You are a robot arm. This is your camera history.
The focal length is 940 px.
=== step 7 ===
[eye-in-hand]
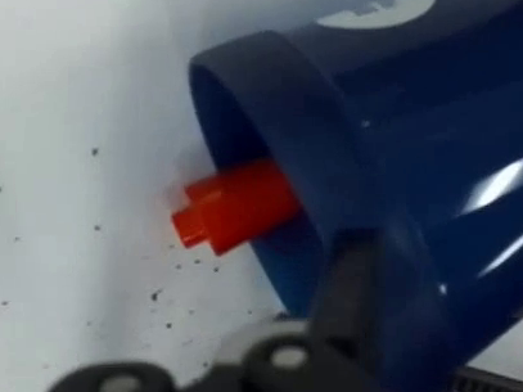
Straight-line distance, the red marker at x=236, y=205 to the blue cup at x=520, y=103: 7 cm.
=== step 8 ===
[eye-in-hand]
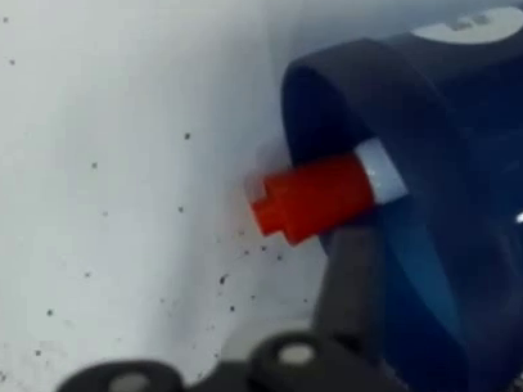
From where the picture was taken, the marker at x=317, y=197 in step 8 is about 22 cm away.
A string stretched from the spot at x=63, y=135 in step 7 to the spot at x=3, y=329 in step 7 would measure 5 cm.
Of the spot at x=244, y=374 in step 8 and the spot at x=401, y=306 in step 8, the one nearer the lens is the spot at x=244, y=374 in step 8.
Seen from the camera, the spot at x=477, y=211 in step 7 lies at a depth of 17 cm.
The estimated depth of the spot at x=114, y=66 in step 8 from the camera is 22 cm.
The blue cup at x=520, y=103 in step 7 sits 17 cm from the camera.
